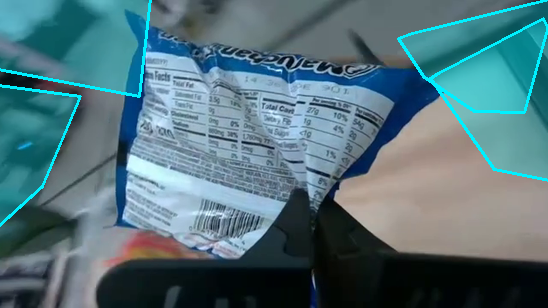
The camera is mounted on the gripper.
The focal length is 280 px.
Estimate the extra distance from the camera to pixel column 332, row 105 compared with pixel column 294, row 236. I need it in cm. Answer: Pixel column 332, row 105 sits 3.9 cm further back.
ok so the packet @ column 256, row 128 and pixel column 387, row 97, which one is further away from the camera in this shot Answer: That's the packet @ column 256, row 128.
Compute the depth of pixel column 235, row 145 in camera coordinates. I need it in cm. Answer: I'd estimate 13.0 cm.
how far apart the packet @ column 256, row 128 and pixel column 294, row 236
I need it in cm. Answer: Roughly 6.6 cm.
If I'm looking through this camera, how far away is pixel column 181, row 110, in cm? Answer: Estimated at 13.7 cm.
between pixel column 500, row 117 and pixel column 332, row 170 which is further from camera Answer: Pixel column 500, row 117 is further away.
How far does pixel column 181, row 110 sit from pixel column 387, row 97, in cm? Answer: approx 9.5 cm
